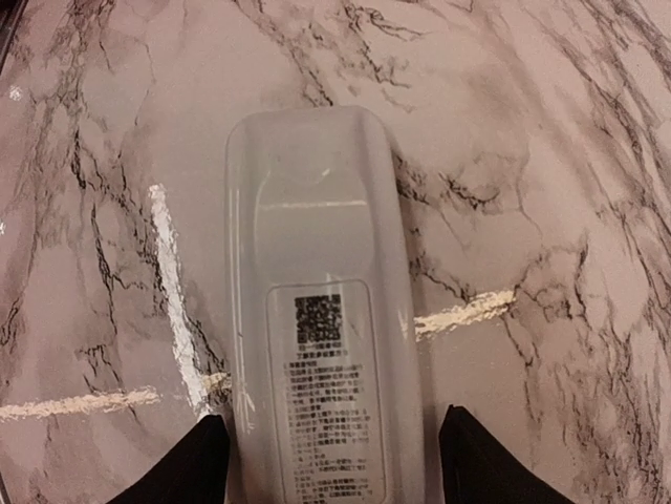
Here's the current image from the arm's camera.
Input: how far is it the spot at pixel (560,21) to the remote control seen at (320,315)
Use cm. Round it.
Output: About 19 centimetres, straight-line.
Input: Could you estimate how far the remote control seen at (320,315) is from the camera? Use cm. Round it.
Output: Roughly 8 centimetres from the viewpoint.
Input: Compute the depth of the spot at pixel (560,21) in camera coordinates. Use cm. Round it.
Output: Depth: 14 centimetres.
Input: What is the distance between the camera and the spot at pixel (396,120)? Use cm. Round it.
Output: Its depth is about 12 centimetres.
Input: How far is the spot at pixel (423,53) beyond the spot at pixel (81,307) as seen from the camera? Use cm. Round it.
Output: About 2 centimetres further away.
Input: Estimate the camera's range to the spot at pixel (553,127). Use cm. Round it.
Output: I'd say 12 centimetres.
